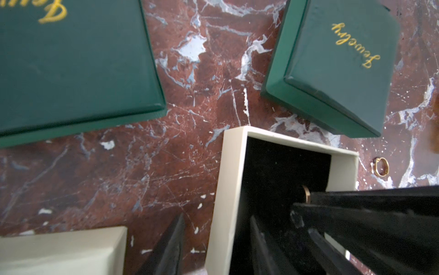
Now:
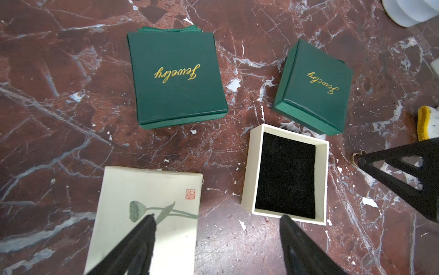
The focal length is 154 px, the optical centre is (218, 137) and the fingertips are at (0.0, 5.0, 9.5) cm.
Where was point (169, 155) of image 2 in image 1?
[50, 198]
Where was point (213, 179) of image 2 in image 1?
[153, 232]
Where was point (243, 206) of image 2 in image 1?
[208, 273]
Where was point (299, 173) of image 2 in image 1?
[303, 205]
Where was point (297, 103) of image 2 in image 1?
[311, 86]
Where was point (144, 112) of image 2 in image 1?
out of view
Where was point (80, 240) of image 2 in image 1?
out of view
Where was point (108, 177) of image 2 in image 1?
out of view
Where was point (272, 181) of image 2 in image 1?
[260, 225]
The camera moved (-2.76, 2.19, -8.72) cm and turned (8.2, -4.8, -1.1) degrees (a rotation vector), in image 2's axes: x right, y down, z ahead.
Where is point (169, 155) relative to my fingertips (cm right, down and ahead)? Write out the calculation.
Same point in image 1: (50, 198)
Lens distortion: small
Corrected for the turn = (50, 198) rotated by (-8.2, 4.8, 1.1) degrees = (65, 215)
Shift in x = 65 − 169 = -104 px
Pixels from centre = 65 − 218 = -153 px
Depth = (focal length × move right − pixels from centre × move ahead) ÷ shift = (154 × (-2.76) − (-153) × (-8.72)) ÷ (-104) = (-425.04 − 1334.16) ÷ (-104) = -1759.2 ÷ (-104) = 16.9 cm
Right of the camera ≈ -5.4 cm
Down from the camera ≈ 1.8 cm
From the fingertips = (right, down, depth) − fingertips = (-5.4, 1.8, 16.9) − (0.0, 5.0, 9.5) = (-5.4, -3.2, 7.4) cm
If I closed now, would that point be between the fingertips? no
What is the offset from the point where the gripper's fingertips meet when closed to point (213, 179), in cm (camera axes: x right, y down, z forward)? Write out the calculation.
Same point in image 1: (153, 232)
Lens distortion: small
Corrected for the turn = (153, 232) rotated by (-8.2, 4.8, 1.1) degrees = (160, 260)
Shift in y = 260 − 179 = 81 px
Pixels from centre = 260 − 137 = 123 px
Depth = (focal length × move down − pixels from centre × move ahead) ÷ shift = (154 × 2.19 − 123 × (-8.72)) ÷ 81 = (337.26 − (-1072.56)) ÷ 81 = 1409.82 ÷ 81 = 17.4 cm
Right of the camera ≈ -0.6 cm
Down from the camera ≈ 4.5 cm
From the fingertips = (right, down, depth) − fingertips = (-0.6, 4.5, 17.4) − (0.0, 5.0, 9.5) = (-0.6, -0.5, 7.9) cm
If I closed now, would that point be between the fingertips? no
